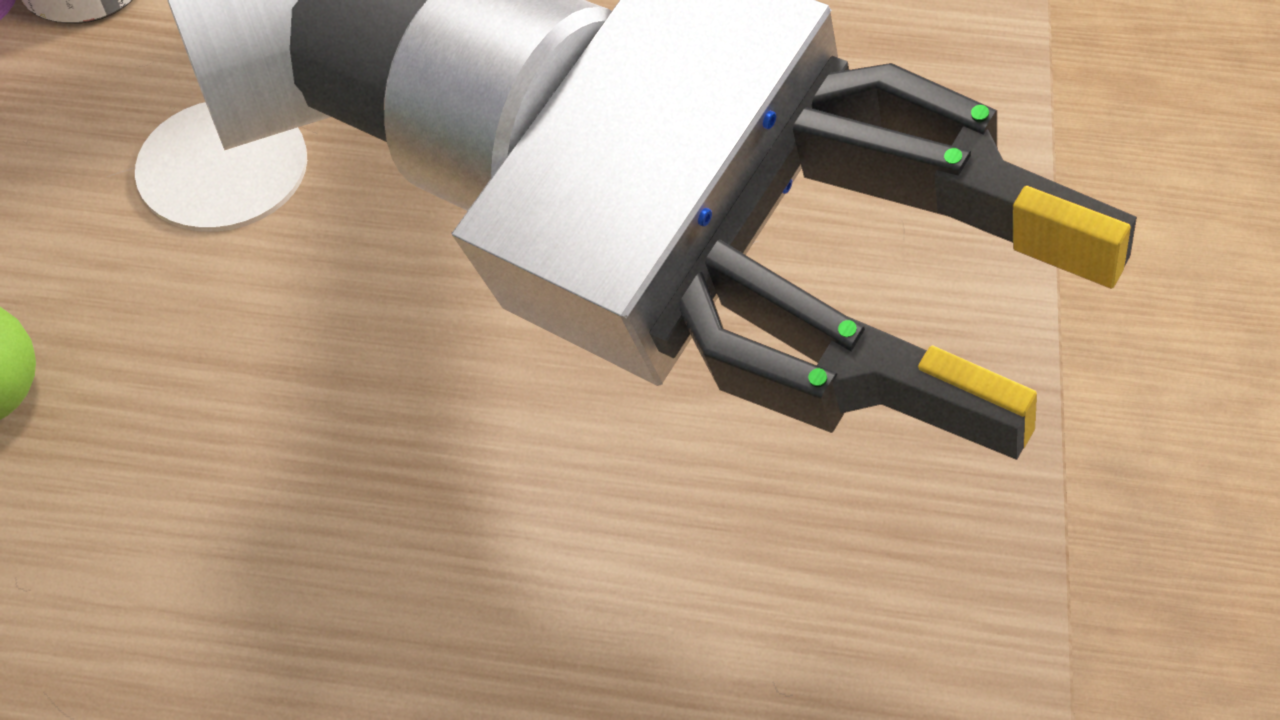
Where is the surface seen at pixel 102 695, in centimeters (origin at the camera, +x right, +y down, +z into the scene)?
(-22.8, 14.2, 57.8)

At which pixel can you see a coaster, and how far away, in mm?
[214,177], 726 mm

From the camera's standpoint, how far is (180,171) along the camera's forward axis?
2.389 ft

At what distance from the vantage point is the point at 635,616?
1.968 feet

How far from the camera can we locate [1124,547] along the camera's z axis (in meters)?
1.430

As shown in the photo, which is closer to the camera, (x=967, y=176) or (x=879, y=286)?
(x=967, y=176)

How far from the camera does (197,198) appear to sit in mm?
718

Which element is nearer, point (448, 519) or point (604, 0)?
point (448, 519)

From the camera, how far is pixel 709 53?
0.380 m

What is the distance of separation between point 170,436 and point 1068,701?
424 mm

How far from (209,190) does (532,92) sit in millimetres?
395

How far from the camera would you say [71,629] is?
59.4 centimetres

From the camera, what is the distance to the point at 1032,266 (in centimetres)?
70.6

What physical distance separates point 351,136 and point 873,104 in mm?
432

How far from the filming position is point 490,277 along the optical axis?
389mm

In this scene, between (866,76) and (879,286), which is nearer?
(866,76)

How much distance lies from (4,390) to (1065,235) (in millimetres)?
484

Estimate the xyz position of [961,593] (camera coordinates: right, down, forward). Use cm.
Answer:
(14.3, 10.4, 60.7)
